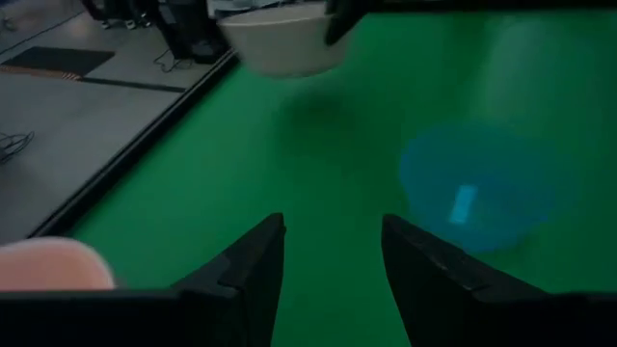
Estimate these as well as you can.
Does the photo show a translucent blue bowl? Answer yes or no. Yes.
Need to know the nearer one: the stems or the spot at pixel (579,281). Not in frame.
